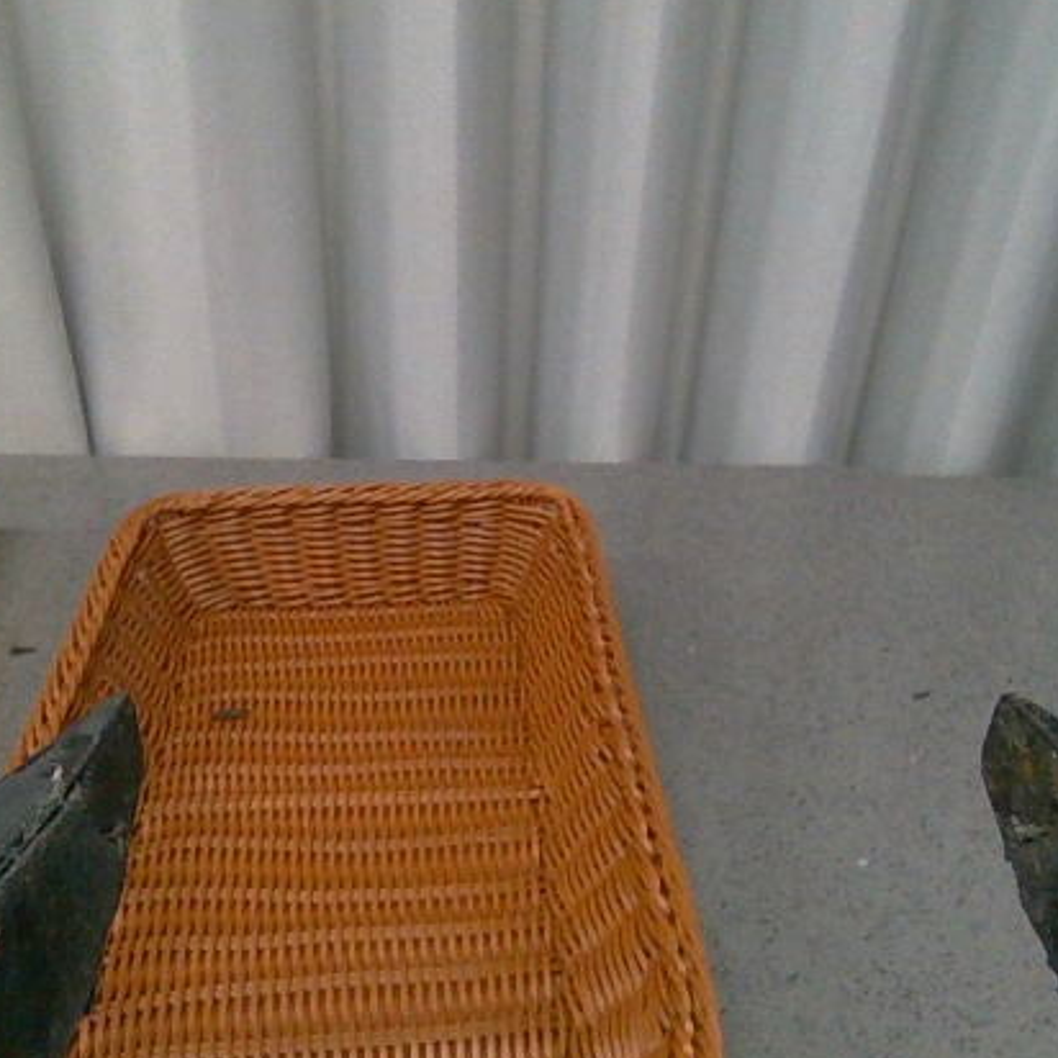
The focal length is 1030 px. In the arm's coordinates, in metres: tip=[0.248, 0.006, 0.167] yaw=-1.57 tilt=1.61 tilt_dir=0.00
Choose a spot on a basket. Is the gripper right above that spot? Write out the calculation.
Basket: pixel (617, 710)
Where the gripper would land: below the picture
Error right in the picture ≈ 0.049 m
Error up in the picture ≈ 0.239 m
Picture right, in the arm's axes = (cos(yaw), sin(yaw)) = (cos(-1.57), sin(-1.57)) = (0.001, -1.000)
Picture up, in the arm's axes = (-sin(yaw), cos(yaw)) = (1.000, 0.001)
Move = error right × picture right + error up × picture up = 0.049 × (0.001, -1.000) + 0.239 × (1.000, 0.001) = (0.239, -0.049) m
Target = tip + move = (0.248, 0.006) + (0.239, -0.049) = (0.487, -0.043) m
Distance to move = √(0.239² + (-0.049)²) = 0.244 m
Lined up (within 0.02 m)? 0.244 ≥ 0.02, so no
